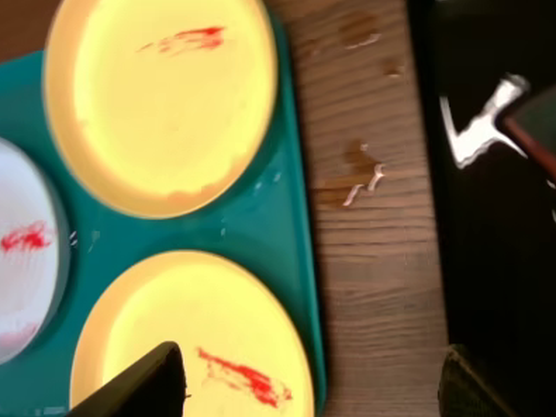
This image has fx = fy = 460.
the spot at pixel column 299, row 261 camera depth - 29.6 centimeters
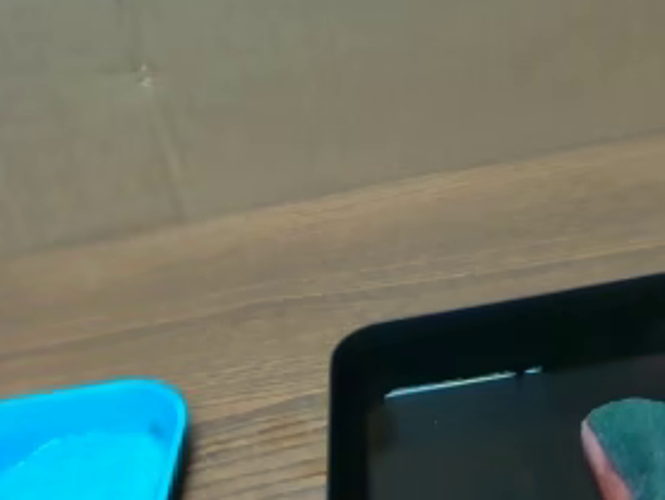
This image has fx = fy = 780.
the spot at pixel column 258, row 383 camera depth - 43.3 centimeters
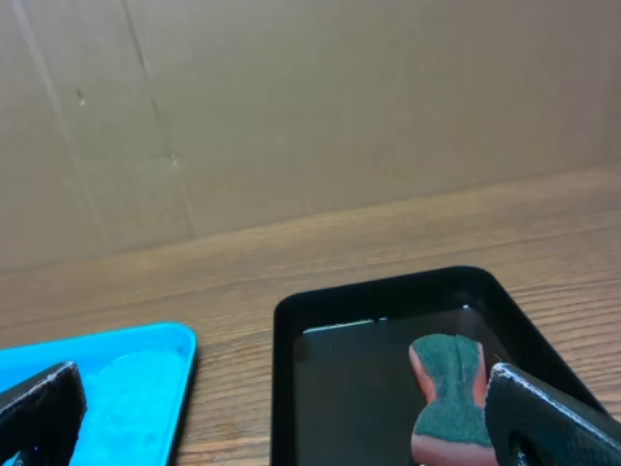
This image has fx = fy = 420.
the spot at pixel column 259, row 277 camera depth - 50.0 centimeters
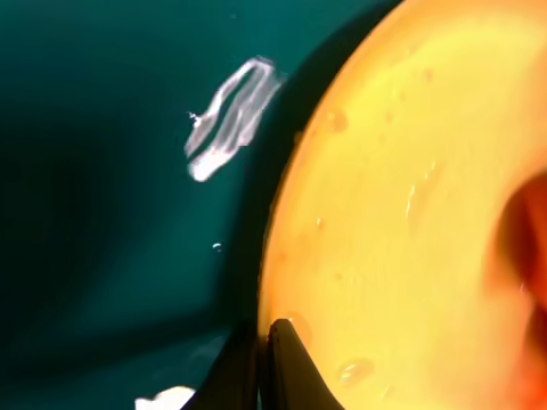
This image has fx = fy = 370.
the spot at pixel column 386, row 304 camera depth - 12.0 centimeters
